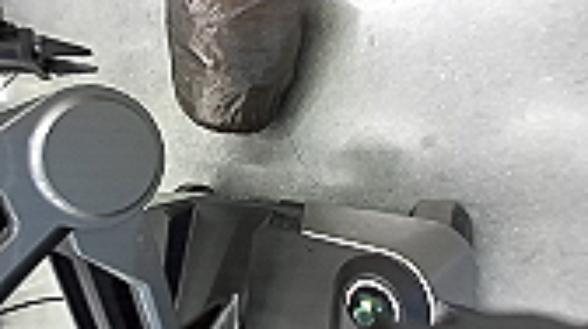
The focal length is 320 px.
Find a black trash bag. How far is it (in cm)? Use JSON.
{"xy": [236, 36], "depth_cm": 53.7}
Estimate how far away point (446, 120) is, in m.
0.525
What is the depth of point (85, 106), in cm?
26.5
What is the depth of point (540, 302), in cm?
45.5
